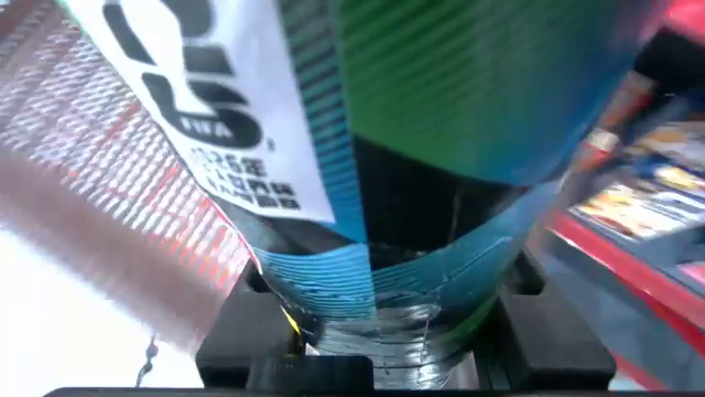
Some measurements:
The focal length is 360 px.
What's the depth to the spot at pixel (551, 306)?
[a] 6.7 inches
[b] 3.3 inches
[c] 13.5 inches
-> [b]
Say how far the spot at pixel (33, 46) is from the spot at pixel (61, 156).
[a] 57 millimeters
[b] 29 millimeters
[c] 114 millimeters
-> [c]
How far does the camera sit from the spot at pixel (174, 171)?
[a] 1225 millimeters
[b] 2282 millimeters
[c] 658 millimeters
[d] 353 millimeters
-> [d]
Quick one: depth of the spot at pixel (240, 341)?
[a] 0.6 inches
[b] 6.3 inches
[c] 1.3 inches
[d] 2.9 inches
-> [d]
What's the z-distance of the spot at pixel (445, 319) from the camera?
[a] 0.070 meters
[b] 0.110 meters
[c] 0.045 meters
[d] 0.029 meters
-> [a]
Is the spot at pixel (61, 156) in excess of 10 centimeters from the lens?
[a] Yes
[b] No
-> [a]
